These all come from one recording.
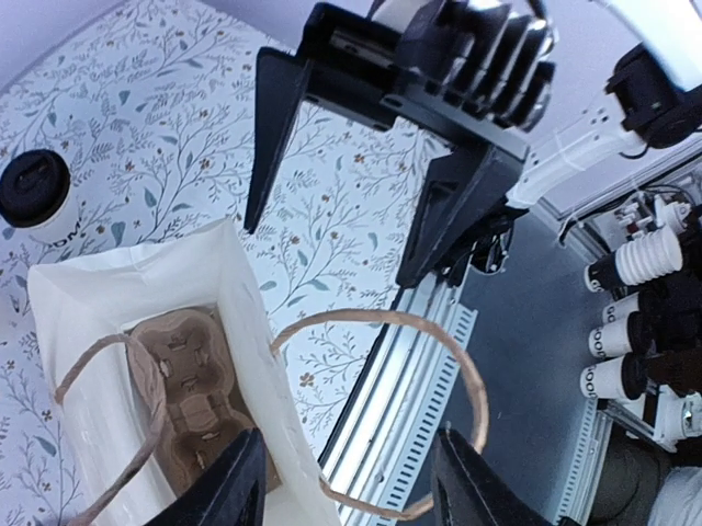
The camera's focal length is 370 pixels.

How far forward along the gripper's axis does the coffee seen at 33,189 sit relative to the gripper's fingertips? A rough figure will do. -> 211 millimeters
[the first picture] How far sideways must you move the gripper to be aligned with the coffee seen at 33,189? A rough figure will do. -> left by 309 millimeters
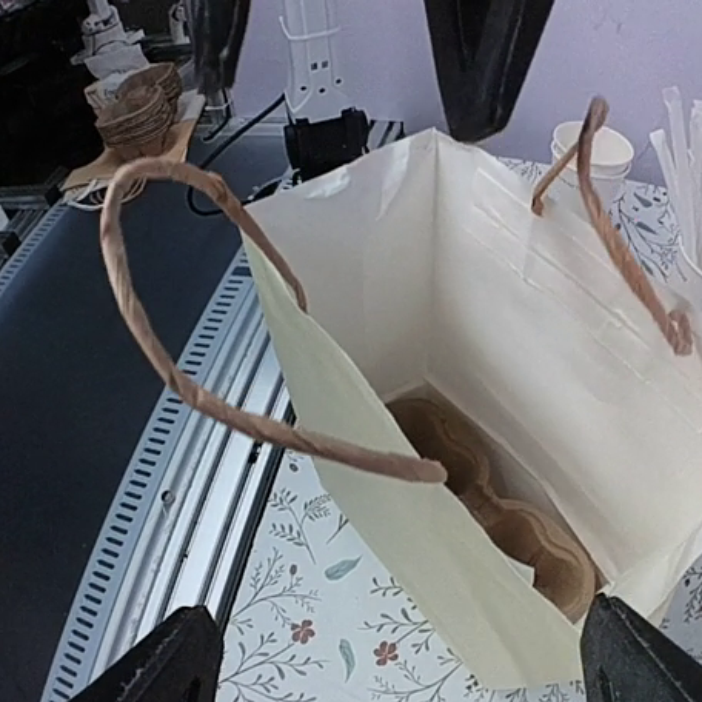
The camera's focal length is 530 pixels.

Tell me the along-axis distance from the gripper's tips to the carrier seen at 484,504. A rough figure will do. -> 223 millimeters
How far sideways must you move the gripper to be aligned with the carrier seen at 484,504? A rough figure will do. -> right by 66 millimeters
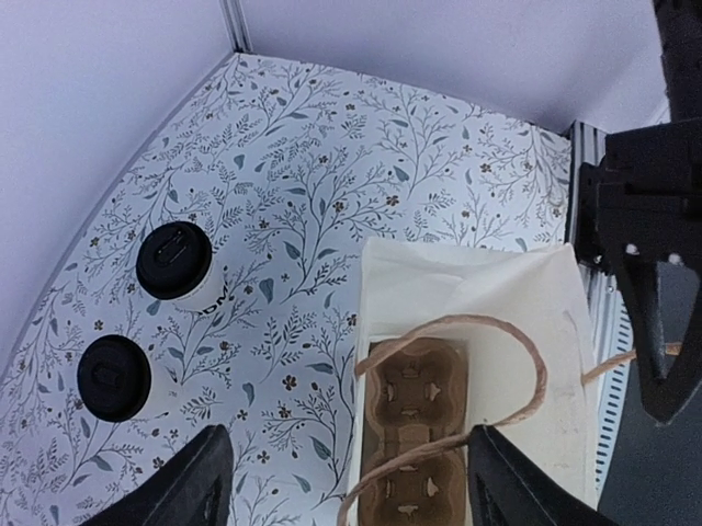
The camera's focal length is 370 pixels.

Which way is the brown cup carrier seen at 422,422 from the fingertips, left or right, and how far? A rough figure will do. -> right by 76 millimeters
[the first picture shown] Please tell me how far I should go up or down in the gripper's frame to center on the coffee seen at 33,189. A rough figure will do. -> up by 31 millimeters
